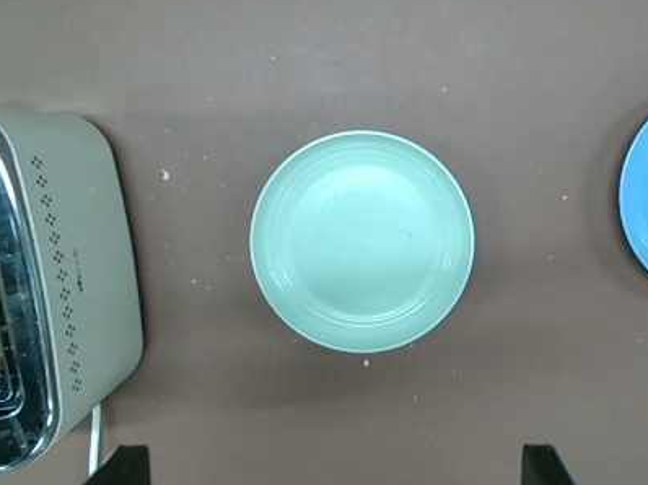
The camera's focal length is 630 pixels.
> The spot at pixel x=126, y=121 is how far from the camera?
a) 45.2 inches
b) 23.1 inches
b
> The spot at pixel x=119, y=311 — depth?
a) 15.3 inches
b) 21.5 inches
b
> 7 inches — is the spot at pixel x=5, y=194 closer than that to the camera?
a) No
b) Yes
a
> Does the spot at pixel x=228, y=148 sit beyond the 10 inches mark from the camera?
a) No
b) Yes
b
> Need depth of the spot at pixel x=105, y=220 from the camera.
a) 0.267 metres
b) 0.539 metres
b
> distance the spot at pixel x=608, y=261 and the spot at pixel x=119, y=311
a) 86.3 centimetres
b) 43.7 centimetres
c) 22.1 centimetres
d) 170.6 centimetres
b
